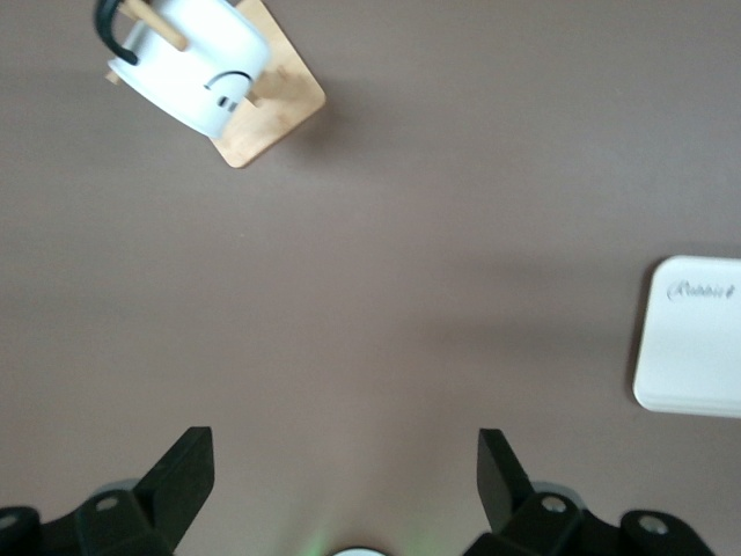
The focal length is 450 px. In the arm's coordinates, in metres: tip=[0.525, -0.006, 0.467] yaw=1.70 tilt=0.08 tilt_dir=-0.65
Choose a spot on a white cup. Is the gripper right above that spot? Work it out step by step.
White cup: at (199, 83)
Going straight down, the gripper lands at: (386, 278)
Gap right in the picture ≈ -0.126 m
Gap up in the picture ≈ 0.186 m
Picture right, in the arm's axes = (cos(yaw), sin(yaw)) = (cos(1.70), sin(1.70)) = (-0.129, 0.992)
Picture up, in the arm's axes = (-sin(yaw), cos(yaw)) = (-0.992, -0.129)
Move = gap right * picture right + gap up * picture up = -0.126 * (-0.129, 0.992) + 0.186 * (-0.992, -0.129) = (-0.168, -0.149) m
Target = tip + move = (0.525, -0.006) + (-0.168, -0.149) = (0.357, -0.155) m
Length of the move = sqrt((-0.168)^2 + (-0.149)^2) = 0.225 m
Lined up (within 0.02 m)? 0.225 >= 0.02, so no
